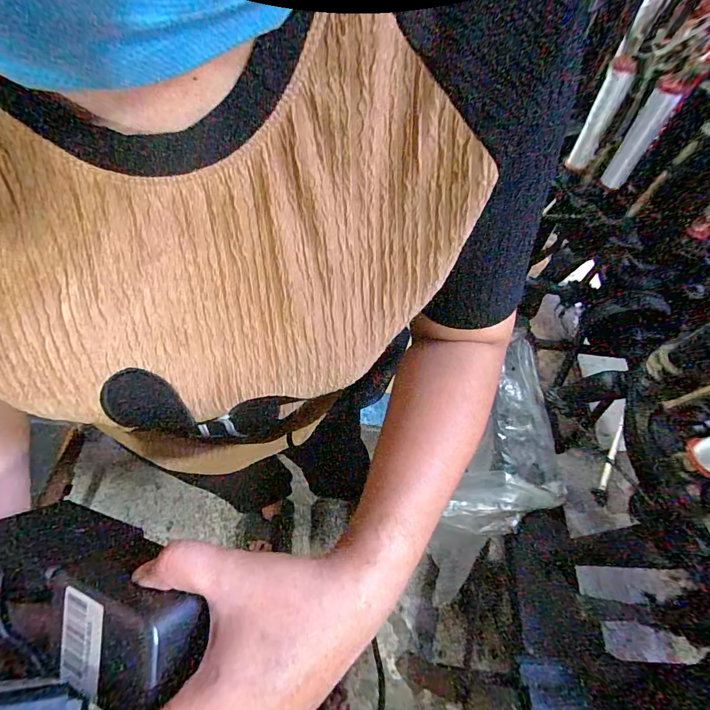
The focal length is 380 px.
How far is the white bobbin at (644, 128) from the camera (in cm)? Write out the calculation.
Edges: (678, 80), (604, 187)
Real size ~ 18.5 cm
Size in pixels = sqrt((678 - 604)**2 + (187 - 80)**2) = 130 px
Depth = focal length * real size / size in pixels = 380 * 18.5 / 130 = 54.1 cm
